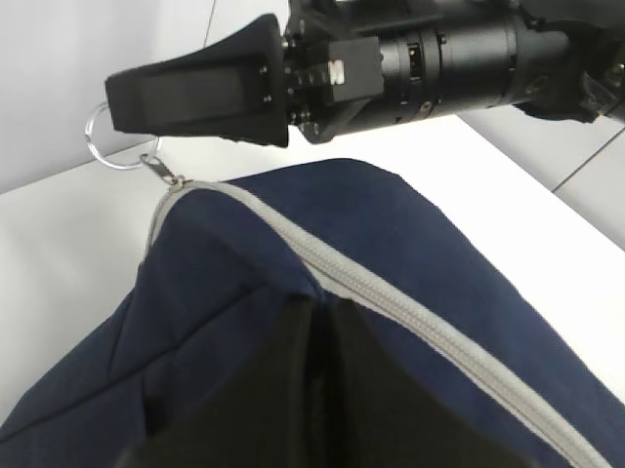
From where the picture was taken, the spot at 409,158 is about 62cm away.
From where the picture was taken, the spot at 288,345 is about 9cm away.
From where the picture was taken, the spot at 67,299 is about 34cm away.
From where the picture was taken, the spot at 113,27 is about 34cm away.
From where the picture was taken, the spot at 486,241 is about 56cm away.
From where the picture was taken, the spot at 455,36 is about 18cm away.
